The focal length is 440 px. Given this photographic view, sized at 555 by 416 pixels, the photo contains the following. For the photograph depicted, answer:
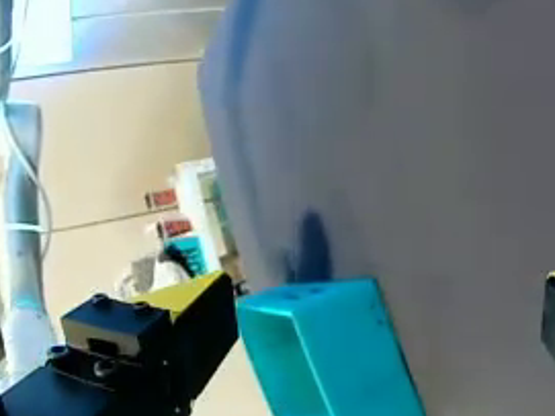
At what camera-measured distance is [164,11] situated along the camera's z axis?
222.4 cm

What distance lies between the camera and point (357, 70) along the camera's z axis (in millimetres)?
539

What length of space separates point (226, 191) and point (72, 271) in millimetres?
1529

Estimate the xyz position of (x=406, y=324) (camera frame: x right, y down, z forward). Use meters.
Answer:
(0.173, 0.171, 0.584)

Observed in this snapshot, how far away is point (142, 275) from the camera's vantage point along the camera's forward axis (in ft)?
6.530

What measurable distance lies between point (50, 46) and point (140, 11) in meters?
0.724

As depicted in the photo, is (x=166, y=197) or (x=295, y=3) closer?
(x=295, y=3)

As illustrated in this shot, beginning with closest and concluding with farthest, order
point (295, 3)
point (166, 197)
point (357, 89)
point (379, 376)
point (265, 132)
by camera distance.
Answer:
point (357, 89)
point (379, 376)
point (295, 3)
point (265, 132)
point (166, 197)

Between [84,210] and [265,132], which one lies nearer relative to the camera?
[265,132]

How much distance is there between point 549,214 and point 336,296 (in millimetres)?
331

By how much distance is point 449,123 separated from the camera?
0.416m

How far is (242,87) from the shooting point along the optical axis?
938mm

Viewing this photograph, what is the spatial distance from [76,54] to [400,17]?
2.204 meters

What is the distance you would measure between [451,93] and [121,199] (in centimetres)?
220.9

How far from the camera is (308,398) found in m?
0.923

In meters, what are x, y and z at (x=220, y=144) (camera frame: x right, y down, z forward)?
(-0.160, -0.168, 1.183)

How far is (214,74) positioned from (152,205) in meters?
1.242

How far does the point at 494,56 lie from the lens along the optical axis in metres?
0.340

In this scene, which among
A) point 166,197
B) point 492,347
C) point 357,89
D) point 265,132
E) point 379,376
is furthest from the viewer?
point 166,197

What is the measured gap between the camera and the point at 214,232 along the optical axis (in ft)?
6.796

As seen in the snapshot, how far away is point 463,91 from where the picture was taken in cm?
38.7

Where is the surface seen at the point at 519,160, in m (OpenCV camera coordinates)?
(0.218, -0.037, 0.348)

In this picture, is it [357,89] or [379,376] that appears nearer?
[357,89]
